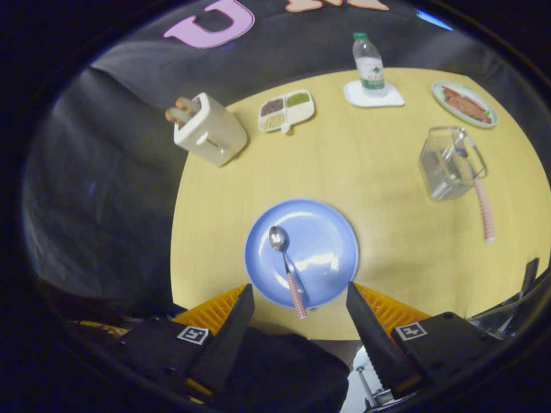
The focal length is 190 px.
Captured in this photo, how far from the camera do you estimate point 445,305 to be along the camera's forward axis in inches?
6.68

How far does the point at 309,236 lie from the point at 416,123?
14.95 inches

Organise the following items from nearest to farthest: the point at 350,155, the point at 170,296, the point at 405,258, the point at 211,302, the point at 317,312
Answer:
1. the point at 211,302
2. the point at 405,258
3. the point at 317,312
4. the point at 350,155
5. the point at 170,296

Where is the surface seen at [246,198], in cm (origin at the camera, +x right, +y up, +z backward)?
(-6.6, 2.2, -42.3)

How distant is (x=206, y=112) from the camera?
0.35 metres

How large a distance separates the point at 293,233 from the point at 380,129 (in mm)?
315

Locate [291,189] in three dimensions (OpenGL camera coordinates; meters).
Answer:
(0.031, 0.040, -0.375)

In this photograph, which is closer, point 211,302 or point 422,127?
point 211,302

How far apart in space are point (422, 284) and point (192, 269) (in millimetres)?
522

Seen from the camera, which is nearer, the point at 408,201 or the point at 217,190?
the point at 408,201

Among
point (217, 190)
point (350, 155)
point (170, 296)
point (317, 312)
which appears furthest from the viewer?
point (170, 296)

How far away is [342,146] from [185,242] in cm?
49.4

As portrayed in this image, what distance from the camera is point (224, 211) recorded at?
1.462 feet

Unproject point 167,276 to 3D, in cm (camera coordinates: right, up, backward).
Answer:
(-45.0, -31.4, -62.5)

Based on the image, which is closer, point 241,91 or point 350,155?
point 350,155

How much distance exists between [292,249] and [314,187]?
13.9cm

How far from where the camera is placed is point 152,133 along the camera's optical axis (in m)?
0.68

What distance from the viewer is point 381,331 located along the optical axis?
0.06 meters

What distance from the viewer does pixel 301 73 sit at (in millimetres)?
511

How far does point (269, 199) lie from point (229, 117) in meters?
0.28

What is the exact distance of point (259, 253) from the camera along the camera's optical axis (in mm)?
355

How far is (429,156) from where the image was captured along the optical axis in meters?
0.20

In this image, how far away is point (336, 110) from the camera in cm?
40.2
